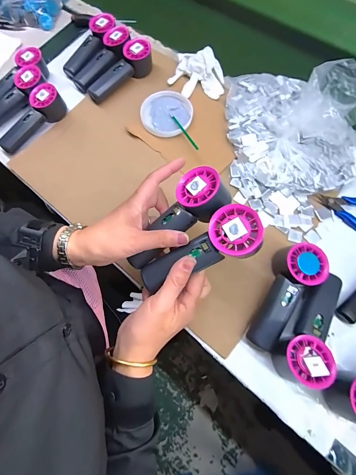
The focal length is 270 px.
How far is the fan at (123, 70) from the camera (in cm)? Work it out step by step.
Opposite edges: (149, 42), (97, 104)
Actual size ~ 17.0 cm
Apparent size = sqrt((149 - 97)**2 + (104 - 42)**2) = 81 px
Distance from the camera = focal length * actual size / apparent size = 270 * 17.0 / 81 = 56.7 cm
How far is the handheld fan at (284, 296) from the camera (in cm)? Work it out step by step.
Opposite edges: (319, 248), (247, 339)
Actual size ~ 16.5 cm
Apparent size = sqrt((319 - 247)**2 + (339 - 248)**2) = 116 px
Distance from the camera = focal length * actual size / apparent size = 270 * 16.5 / 116 = 38.4 cm
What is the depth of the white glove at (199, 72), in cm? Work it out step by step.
Opposite edges: (167, 80), (224, 80)
Actual size ~ 11.7 cm
Apparent size = 224 - 167 = 57 px
Distance from the camera = focal length * actual size / apparent size = 270 * 11.7 / 57 = 55.4 cm
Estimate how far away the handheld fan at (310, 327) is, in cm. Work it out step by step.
Opposite edges: (329, 274), (323, 389)
Actual size ~ 15.5 cm
Apparent size = sqrt((329 - 323)**2 + (389 - 274)**2) = 115 px
Distance from the camera = focal length * actual size / apparent size = 270 * 15.5 / 115 = 36.4 cm
